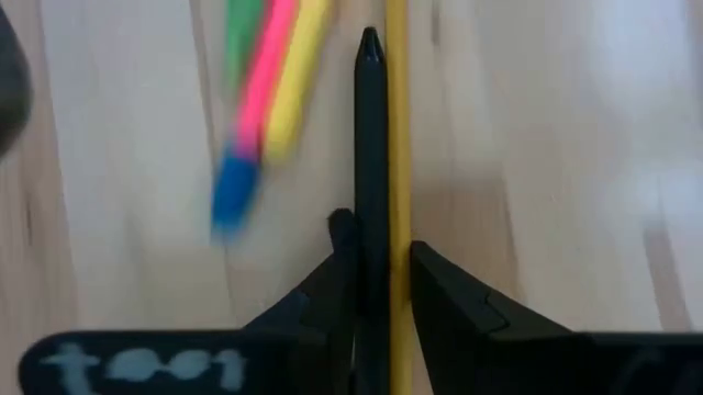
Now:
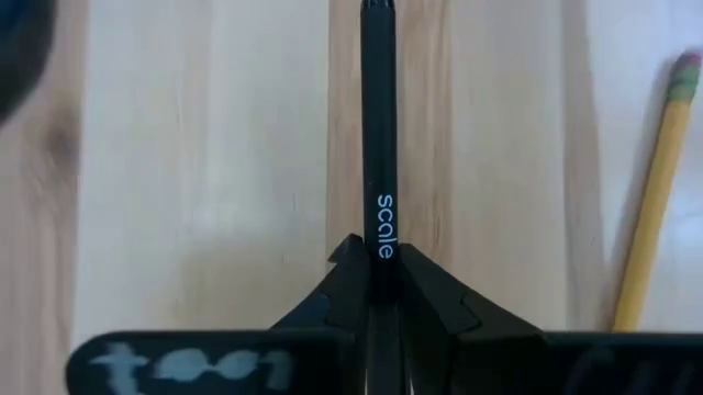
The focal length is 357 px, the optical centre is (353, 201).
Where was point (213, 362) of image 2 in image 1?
on the gripper
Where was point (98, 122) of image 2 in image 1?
out of view
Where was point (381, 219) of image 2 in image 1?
moved
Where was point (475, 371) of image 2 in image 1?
on the gripper
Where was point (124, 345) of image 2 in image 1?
on the gripper
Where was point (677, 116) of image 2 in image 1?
out of view
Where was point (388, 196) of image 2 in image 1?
moved
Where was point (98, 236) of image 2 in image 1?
out of view
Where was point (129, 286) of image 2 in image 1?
out of view
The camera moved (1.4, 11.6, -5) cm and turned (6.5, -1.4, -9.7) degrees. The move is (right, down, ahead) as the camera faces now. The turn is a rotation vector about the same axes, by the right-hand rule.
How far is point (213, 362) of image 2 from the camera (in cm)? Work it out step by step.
Same point in image 1: it moves with the camera, so can't triangulate
Depth by eye ≈ 3.5 cm
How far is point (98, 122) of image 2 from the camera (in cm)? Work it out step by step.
Same point in image 1: out of view, so can't triangulate
Depth by eye ≈ 12.4 cm
